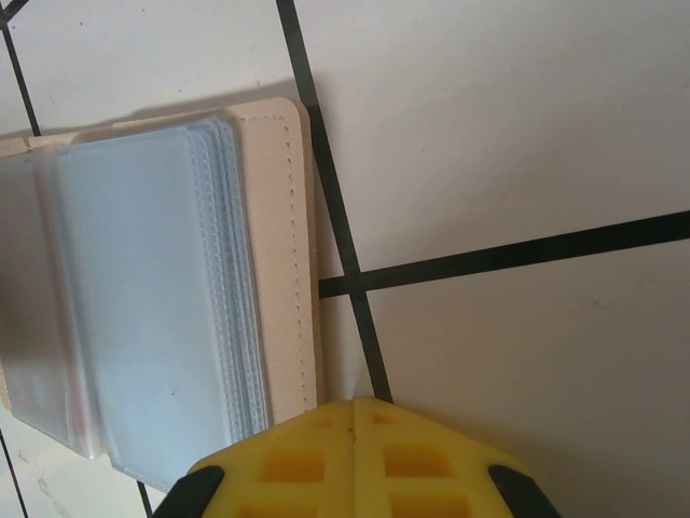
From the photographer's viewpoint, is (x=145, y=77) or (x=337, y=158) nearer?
(x=337, y=158)

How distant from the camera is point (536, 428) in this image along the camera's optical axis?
0.244 ft

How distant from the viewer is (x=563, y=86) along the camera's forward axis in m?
0.063

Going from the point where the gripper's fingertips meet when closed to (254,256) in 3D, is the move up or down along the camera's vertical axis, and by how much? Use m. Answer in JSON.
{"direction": "up", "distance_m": 0.036}

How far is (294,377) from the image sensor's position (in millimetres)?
91

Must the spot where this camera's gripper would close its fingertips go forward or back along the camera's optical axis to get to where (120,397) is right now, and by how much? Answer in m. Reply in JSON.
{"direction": "forward", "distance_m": 0.027}

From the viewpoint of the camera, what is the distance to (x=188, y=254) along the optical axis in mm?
95

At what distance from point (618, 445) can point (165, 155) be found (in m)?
0.101

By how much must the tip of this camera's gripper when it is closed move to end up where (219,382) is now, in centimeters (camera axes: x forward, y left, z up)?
(0.5, 3.1, 0.7)

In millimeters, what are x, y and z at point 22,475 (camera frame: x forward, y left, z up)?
(188, 144, -94)

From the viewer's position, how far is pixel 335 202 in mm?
85

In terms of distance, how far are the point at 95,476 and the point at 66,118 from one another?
12.5 centimetres

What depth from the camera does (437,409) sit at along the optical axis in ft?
0.273

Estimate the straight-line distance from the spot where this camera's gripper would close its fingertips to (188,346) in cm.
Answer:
4.3

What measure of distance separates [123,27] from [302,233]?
7.5 cm

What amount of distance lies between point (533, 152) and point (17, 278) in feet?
0.522

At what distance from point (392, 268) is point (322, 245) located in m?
0.016

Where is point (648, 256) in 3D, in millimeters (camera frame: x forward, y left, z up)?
(62, -45, 1)

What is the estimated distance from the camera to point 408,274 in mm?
81

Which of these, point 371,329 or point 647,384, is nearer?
point 647,384

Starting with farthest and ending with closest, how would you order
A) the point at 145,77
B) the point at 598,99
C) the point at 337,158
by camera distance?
1. the point at 145,77
2. the point at 337,158
3. the point at 598,99

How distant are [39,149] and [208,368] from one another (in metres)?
0.083

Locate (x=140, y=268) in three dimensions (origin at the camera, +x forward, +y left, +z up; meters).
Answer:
(0.104, 0.050, -0.001)

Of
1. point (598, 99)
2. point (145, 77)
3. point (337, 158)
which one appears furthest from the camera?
point (145, 77)

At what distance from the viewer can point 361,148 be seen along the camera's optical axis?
8.1 centimetres

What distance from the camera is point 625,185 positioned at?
0.062 m

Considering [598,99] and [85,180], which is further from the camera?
[85,180]
